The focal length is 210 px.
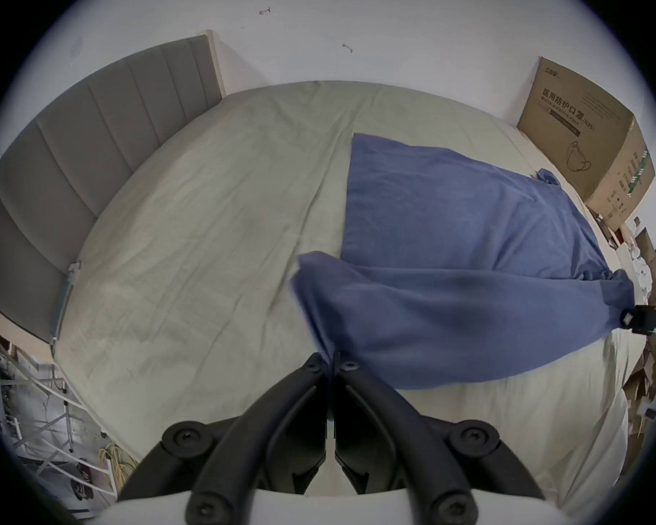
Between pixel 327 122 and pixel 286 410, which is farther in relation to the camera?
pixel 327 122

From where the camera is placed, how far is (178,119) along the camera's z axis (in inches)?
18.10

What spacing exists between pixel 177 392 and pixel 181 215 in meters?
0.222

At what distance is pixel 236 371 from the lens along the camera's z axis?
5.43 inches

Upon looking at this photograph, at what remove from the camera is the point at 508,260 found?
18.2 centimetres

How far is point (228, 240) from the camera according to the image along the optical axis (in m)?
0.207

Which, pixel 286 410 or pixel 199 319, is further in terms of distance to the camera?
pixel 199 319

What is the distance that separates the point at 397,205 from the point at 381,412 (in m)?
0.218

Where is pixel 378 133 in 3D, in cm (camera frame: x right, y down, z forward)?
(9.4, -24.3, 33.5)

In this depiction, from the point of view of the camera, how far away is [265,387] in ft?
0.433

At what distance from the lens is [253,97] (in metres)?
0.562

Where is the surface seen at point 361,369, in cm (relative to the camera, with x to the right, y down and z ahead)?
(1.5, 4.8, 8.4)

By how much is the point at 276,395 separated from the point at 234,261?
0.154m

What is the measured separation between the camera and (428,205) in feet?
0.755

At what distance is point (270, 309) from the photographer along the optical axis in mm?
166

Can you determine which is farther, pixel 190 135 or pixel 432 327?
pixel 190 135

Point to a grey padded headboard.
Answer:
(94, 141)

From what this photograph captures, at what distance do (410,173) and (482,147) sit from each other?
30.5 cm
